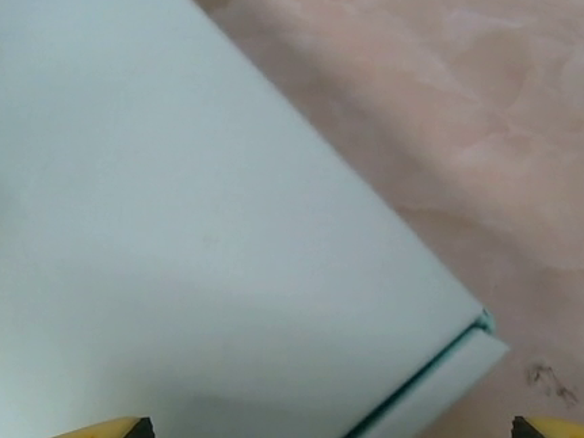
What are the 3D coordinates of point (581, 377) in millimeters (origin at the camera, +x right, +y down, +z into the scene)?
(71, 39, 124)

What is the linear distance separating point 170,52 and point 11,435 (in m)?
0.085

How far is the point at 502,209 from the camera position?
0.461ft

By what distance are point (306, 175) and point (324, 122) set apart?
0.180 ft

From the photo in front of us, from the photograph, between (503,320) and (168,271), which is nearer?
(168,271)

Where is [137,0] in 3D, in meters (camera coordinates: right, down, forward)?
(-0.036, -0.052, 0.131)

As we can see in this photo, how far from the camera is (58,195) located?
11.7 cm

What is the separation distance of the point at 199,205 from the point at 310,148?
25mm

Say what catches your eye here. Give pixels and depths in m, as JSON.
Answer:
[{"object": "paper box", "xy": [141, 224], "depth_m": 0.111}]

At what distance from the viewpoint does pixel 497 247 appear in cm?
13.8

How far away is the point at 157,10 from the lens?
129 millimetres

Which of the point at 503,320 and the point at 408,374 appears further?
the point at 503,320

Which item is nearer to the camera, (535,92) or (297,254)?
(297,254)

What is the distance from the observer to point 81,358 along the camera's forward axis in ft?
0.343

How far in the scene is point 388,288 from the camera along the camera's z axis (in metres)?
0.098

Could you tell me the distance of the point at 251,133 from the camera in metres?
0.113

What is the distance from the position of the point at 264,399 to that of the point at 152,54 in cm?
8.0

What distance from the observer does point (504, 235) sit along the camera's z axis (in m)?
0.138
